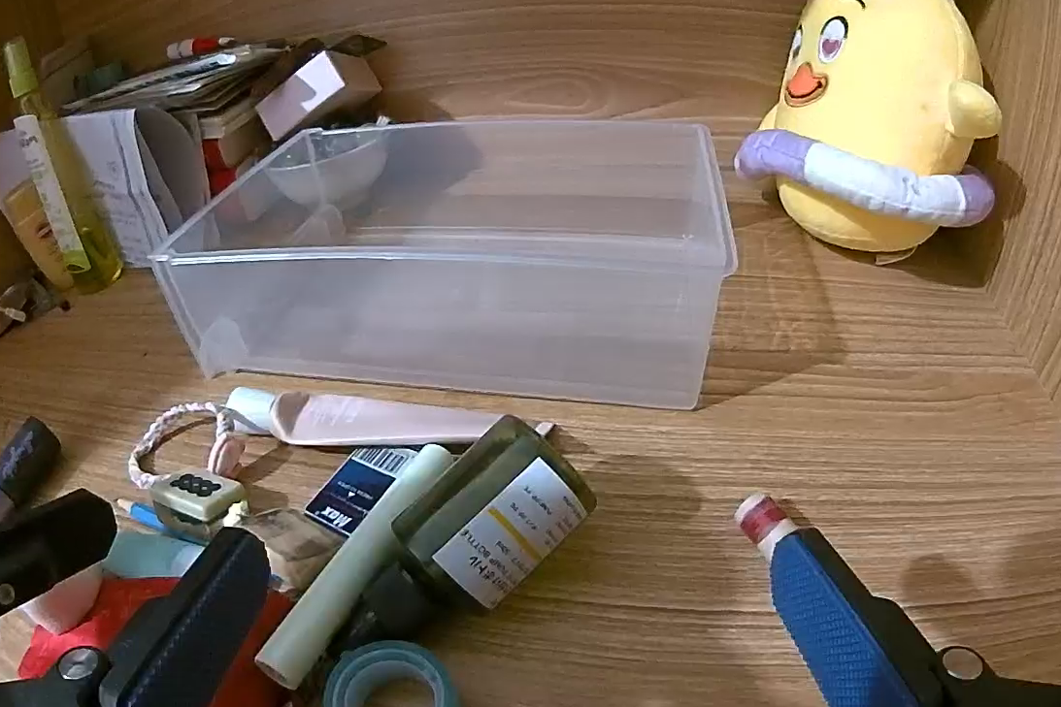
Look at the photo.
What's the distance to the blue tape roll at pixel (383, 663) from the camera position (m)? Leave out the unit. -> 0.158
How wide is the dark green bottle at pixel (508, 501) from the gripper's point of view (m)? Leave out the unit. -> 0.039
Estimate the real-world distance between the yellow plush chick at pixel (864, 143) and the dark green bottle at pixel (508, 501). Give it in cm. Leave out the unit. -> 25.4
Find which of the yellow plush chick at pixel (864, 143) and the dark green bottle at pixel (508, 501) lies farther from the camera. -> yellow plush chick
